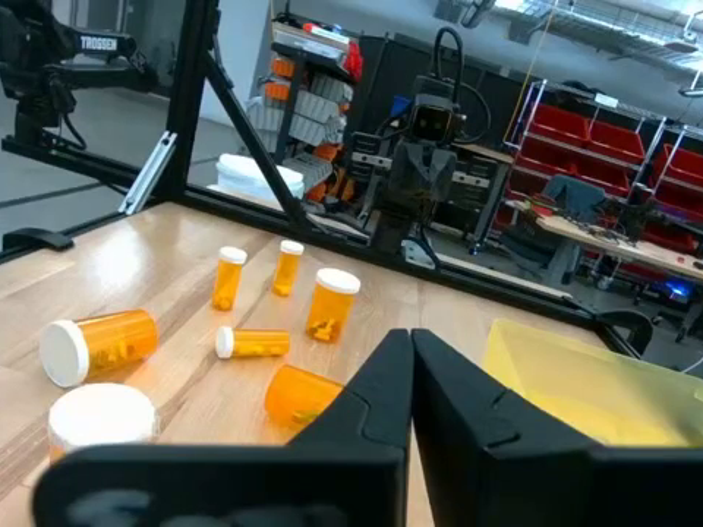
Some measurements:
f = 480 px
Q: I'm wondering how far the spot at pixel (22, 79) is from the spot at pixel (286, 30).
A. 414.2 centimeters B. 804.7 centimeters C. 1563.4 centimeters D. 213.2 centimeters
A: D.
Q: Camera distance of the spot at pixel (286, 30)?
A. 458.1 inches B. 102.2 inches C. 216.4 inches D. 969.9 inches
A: B.
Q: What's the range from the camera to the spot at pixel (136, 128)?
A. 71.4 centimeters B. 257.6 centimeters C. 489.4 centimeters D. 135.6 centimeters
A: C.
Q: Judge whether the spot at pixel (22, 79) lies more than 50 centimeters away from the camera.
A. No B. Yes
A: B.
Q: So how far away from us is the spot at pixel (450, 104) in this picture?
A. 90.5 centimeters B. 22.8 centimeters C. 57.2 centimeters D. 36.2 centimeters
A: C.
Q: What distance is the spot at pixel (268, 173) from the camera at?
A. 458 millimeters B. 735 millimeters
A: B.
